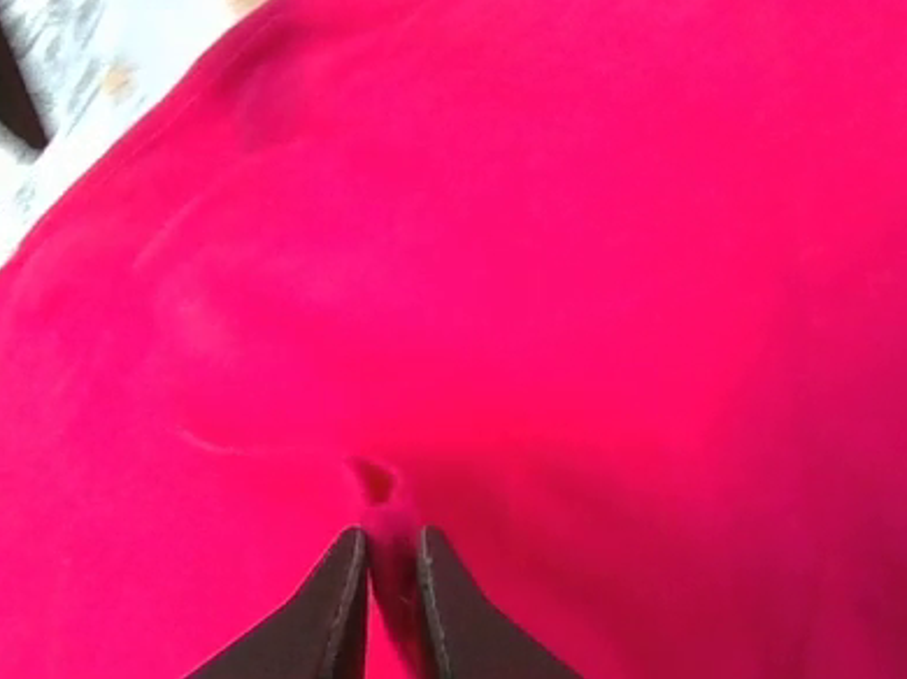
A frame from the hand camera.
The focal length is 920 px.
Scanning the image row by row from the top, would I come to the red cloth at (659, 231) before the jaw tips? Yes.
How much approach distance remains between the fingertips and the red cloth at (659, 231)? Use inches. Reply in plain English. Looking down the gripper's axis, the fingertips are behind the red cloth at (659, 231) by 3.0 inches.
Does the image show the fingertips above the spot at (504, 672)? Yes.
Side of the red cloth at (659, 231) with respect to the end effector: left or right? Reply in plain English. To reach the red cloth at (659, 231), the hand has to go right.
